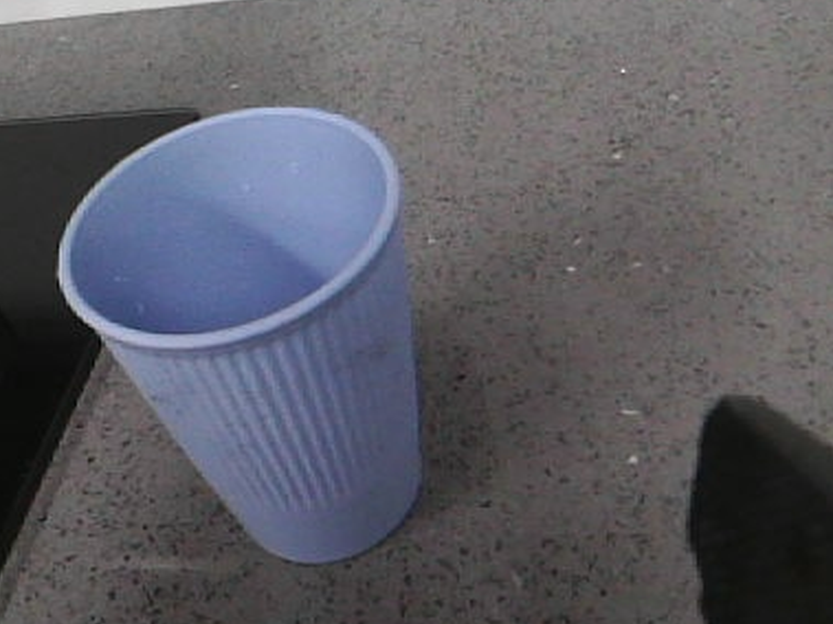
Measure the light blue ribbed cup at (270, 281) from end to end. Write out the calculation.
Real span ≈ 11.3 cm
Opposite edges: (160, 140), (419, 471)
Span in pixels = √((419 − 160)² + (471 − 140)²) = 420 px
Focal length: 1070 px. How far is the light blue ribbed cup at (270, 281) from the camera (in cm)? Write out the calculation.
Depth = focal length × real span ÷ span in pixels = 1070 × 11.3 ÷ 420 = 28.8 cm
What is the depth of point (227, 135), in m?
0.283
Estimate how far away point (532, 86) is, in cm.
44.3
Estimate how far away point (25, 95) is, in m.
0.524
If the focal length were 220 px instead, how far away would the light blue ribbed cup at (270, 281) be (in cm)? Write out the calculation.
Depth = focal length × real span ÷ span in pixels = 220 × 11.3 ÷ 420 = 5.9 cm
